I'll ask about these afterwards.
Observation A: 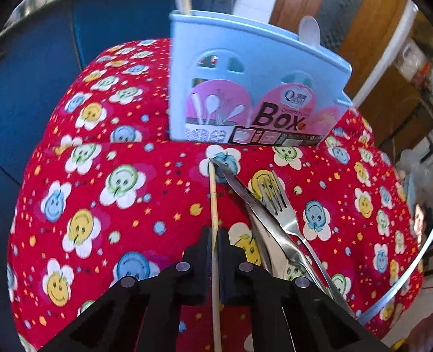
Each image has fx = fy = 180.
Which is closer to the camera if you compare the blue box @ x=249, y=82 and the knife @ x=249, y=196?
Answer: It's the blue box.
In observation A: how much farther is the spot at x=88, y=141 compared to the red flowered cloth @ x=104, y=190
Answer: 3.3 cm.
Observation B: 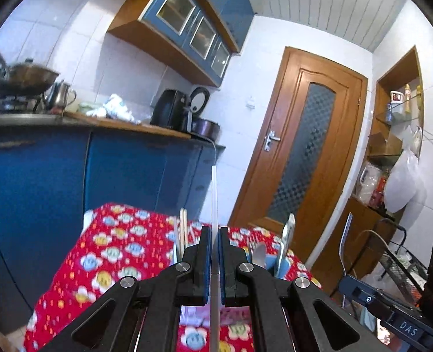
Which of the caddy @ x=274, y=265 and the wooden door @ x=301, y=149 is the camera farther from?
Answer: Farther: the wooden door
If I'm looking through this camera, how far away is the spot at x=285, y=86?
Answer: Looks like 134.5 cm.
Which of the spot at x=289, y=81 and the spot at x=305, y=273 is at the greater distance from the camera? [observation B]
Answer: That would be the spot at x=289, y=81.
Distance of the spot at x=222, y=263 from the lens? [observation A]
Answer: 8.3 cm or so.
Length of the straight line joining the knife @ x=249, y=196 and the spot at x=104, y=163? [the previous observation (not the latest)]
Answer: Best guess: 12.9 cm.
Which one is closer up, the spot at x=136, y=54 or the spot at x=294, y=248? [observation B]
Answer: Should be the spot at x=136, y=54.
